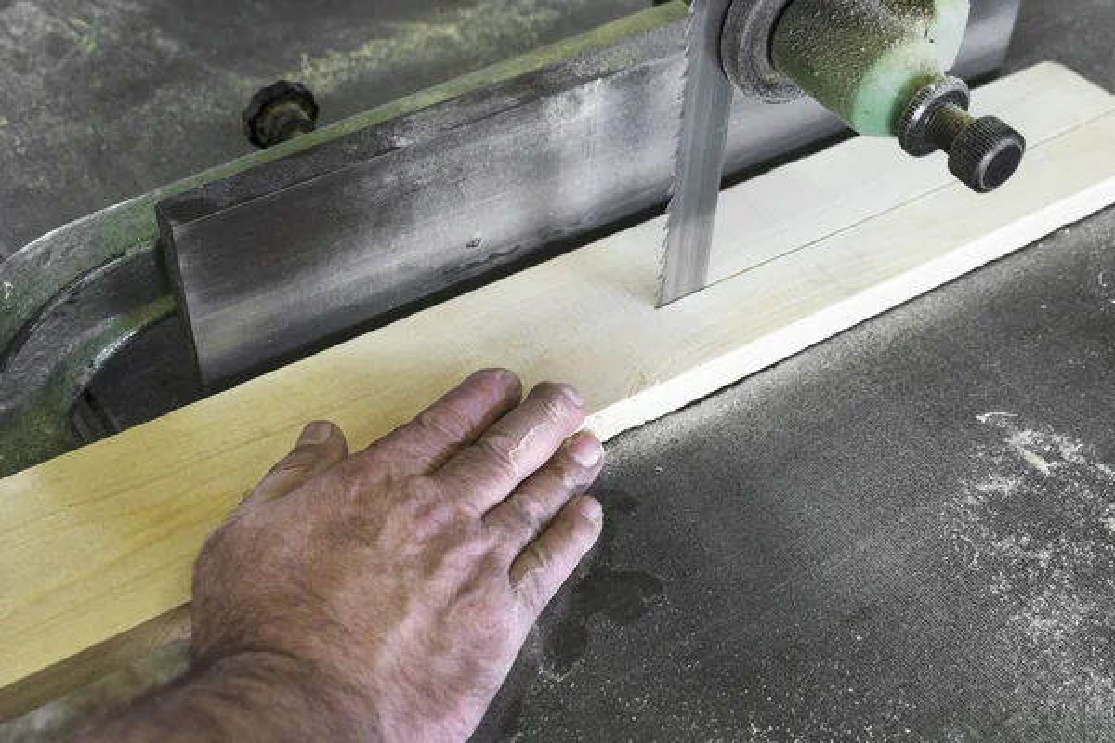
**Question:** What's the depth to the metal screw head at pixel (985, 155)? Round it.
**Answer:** 0.78 m

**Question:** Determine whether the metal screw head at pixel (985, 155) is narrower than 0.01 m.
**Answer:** no

